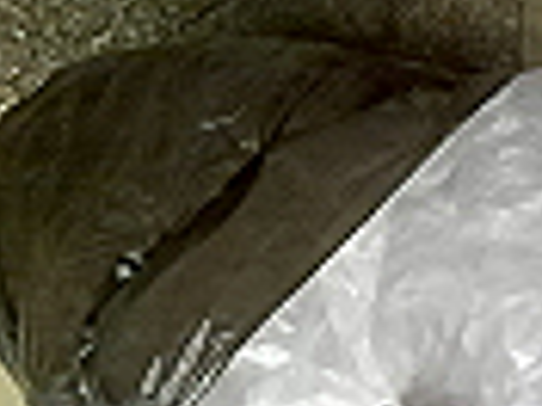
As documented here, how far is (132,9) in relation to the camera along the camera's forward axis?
2.428 ft

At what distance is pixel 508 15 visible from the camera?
0.90 m

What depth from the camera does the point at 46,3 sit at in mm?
721

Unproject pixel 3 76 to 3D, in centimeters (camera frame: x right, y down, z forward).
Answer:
(-32.8, -15.7, 70.9)

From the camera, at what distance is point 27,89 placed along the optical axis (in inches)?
24.56

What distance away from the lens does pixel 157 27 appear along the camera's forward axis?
0.75 meters

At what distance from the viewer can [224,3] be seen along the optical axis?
771 mm

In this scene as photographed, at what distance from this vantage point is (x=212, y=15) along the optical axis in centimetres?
76.6

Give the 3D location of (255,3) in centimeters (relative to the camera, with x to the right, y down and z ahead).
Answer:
(-2.1, -28.5, 78.4)

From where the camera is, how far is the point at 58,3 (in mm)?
723

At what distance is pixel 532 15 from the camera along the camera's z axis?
912mm
